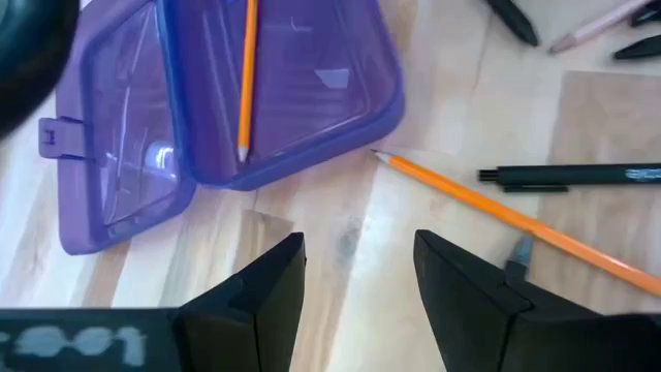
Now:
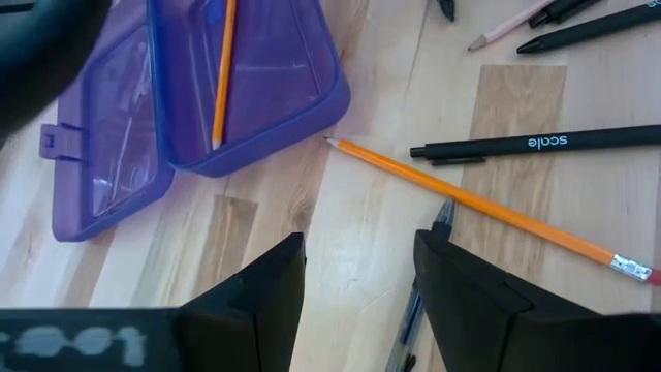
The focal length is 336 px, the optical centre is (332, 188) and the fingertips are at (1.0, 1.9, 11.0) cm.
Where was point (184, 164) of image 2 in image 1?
[208, 183]
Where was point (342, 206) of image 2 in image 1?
[393, 231]
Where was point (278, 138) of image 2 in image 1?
[318, 156]
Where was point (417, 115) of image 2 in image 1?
[484, 129]
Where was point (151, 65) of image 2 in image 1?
[163, 48]
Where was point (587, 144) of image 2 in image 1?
out of view
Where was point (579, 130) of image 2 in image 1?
out of view
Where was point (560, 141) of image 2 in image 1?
out of view
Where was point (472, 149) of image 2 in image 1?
[554, 176]
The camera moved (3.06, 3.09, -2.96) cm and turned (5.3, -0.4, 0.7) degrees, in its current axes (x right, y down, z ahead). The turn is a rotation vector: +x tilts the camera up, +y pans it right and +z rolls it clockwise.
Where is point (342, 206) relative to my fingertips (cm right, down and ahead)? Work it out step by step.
In image 1: (393, 231)
Lens distortion: small
Without the rotation = (393, 231) rotated by (-5.3, 0.4, -0.7) degrees = (397, 262)
Shift in y = 262 − 206 = 56 px
Pixels from centre = 262 − 188 = 74 px
Depth = (focal length × move down − pixels from centre × move ahead) / shift = (336 × 3.09 − 74 × (-2.96)) / 56 = (1038.24 − (-219.04)) / 56 = 1257.28 / 56 = 22.5 cm
Right of the camera = (x − centre x) × depth / focal length = (342 − 332) × 22.5 / 336 = 0.7 cm
Down from the camera = (y − centre y) × depth / focal length = (206 − 188) × 22.5 / 336 = 1.2 cm
Offset = (right, down, depth) − fingertips = (0.7, 1.2, 22.5) − (1.0, 1.9, 11.0) = (-0.3, -0.7, 11.5) cm
If I closed now, would that point be between the fingertips? no
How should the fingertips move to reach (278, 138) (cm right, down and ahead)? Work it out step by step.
In image 1: (318, 156)
Lens distortion: small
Without the rotation = (318, 156) rotated by (-5.3, 0.4, -0.7) degrees = (320, 187)
Shift in y = 187 − 138 = 49 px
Pixels from centre = 187 − 188 = -1 px
Depth = (focal length × move down − pixels from centre × move ahead) / shift = (336 × 3.09 − (-1) × (-2.96)) / 49 = (1038.24 − 2.96) / 49 = 1035.28 / 49 = 21.1 cm
Right of the camera = (x − centre x) × depth / focal length = (278 − 332) × 21.1 / 336 = -3.4 cm
Down from the camera = (y − centre y) × depth / focal length = (138 − 188) × 21.1 / 336 = -3.1 cm
Offset = (right, down, depth) − fingertips = (-3.4, -3.1, 21.1) − (1.0, 1.9, 11.0) = (-4.4, -5.0, 10.1) cm
If I closed now, would that point be between the fingertips? no
